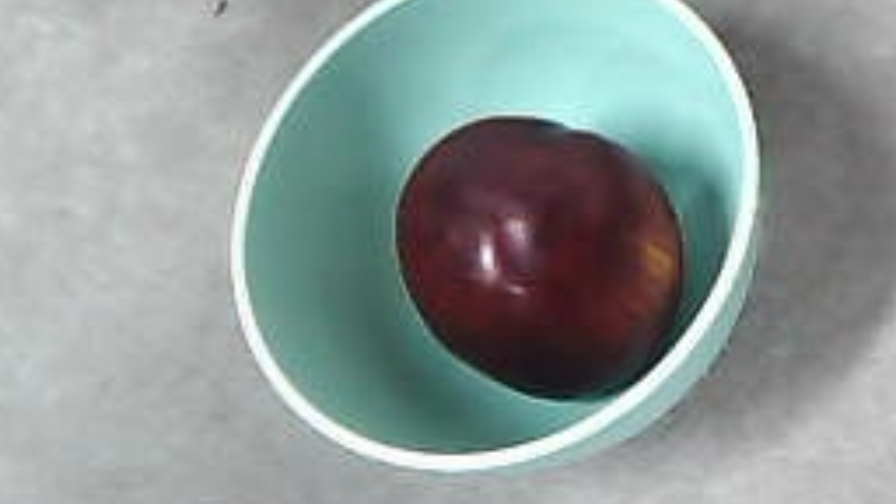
Does the plum surpass 9 cm in width?
Answer: no
The bowl near (x=334, y=218) is how far from the plum near (x=540, y=253)?
Answer: That's roughly 6.5 cm.
